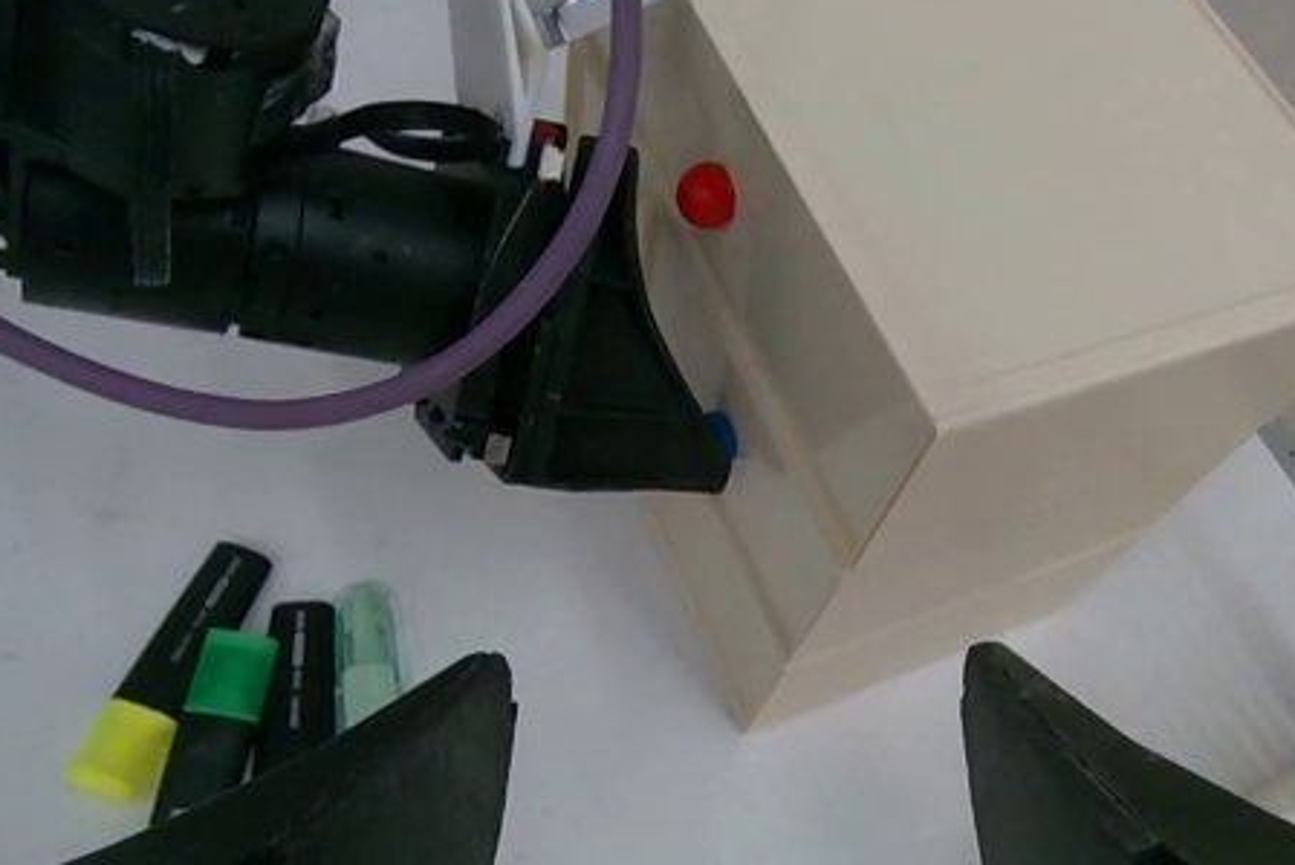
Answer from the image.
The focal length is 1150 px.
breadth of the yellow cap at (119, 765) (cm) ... 2.7
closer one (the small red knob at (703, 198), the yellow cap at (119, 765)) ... small red knob
